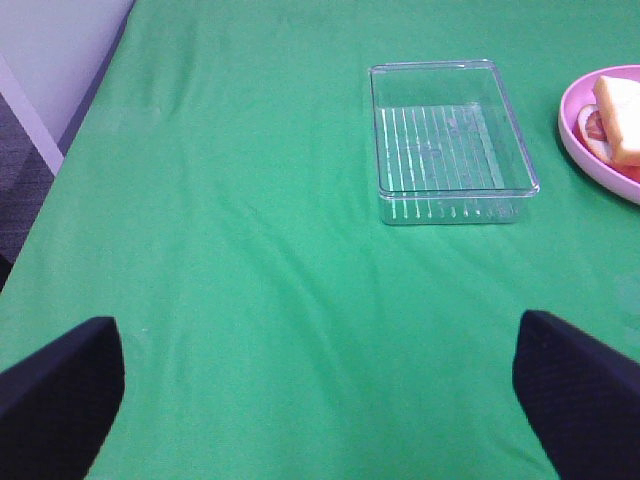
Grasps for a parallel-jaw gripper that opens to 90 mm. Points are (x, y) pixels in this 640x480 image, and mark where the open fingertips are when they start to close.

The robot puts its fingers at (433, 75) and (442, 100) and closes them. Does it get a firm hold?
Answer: Yes

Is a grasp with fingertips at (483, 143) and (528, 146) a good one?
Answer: Yes

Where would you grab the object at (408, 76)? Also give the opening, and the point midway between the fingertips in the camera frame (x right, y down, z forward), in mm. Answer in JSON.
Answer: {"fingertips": [[358, 166], [394, 164]], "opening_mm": 36, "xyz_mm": [59, -53, 495]}

